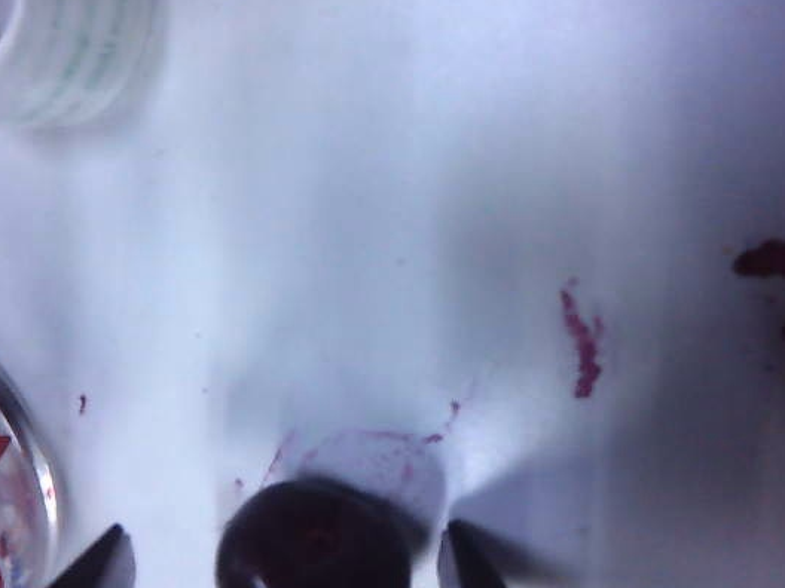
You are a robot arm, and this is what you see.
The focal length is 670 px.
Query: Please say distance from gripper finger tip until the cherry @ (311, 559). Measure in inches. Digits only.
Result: 0.2
